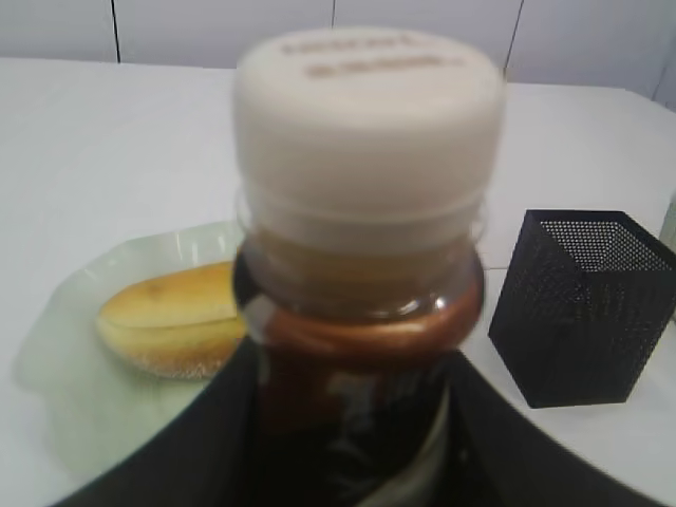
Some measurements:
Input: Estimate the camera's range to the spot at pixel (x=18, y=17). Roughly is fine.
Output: It's roughly 0.93 m from the lens.
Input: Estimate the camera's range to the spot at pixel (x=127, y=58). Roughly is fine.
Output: It's roughly 0.99 m from the lens.
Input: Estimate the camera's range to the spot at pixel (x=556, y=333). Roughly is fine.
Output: It's roughly 0.31 m from the lens.
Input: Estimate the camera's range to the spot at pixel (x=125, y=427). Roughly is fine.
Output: It's roughly 0.29 m from the lens.
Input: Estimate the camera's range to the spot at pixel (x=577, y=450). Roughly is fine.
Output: It's roughly 0.32 m from the lens.
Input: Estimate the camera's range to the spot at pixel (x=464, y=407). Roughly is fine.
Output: It's roughly 0.09 m from the lens.
